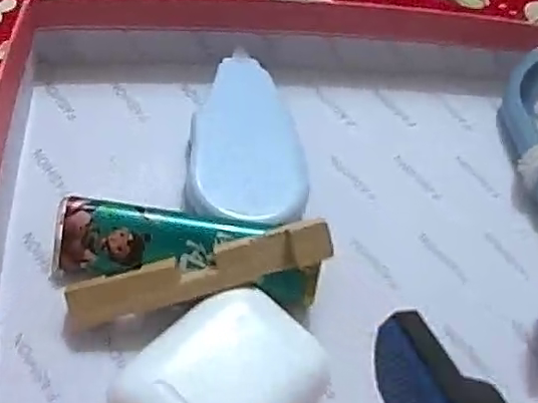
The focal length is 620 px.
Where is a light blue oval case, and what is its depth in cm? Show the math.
Location: (245, 142)
Endpoints: (190, 136), (301, 144)
Apparent size = √((301 − 190)² + (144 − 136)²) = 111 px
Real size ≈ 3.9 cm
Depth = focal length × real size ÷ apparent size = 620 × 3.9 ÷ 111 = 21.8 cm
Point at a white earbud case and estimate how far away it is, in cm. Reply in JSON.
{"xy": [220, 393], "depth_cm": 14.7}
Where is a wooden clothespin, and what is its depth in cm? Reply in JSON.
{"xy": [198, 278], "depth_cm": 16.7}
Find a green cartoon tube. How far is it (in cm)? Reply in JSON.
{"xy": [107, 240], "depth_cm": 18.1}
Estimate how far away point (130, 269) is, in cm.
18.0
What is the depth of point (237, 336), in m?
0.16
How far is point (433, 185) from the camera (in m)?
0.22
